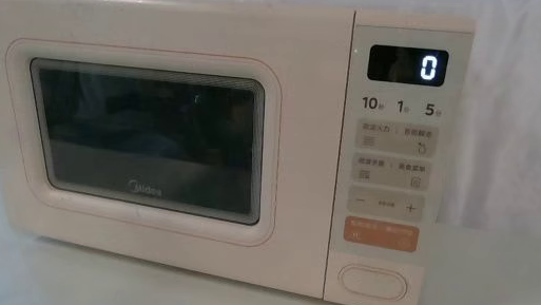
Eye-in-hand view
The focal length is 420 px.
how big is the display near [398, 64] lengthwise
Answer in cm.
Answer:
approximately 5.2 cm
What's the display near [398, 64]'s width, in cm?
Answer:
approximately 2.3 cm
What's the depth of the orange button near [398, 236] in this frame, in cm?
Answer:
approximately 33.0 cm
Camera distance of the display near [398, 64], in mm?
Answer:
approximately 286 mm
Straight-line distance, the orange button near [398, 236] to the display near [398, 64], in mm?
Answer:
approximately 130 mm
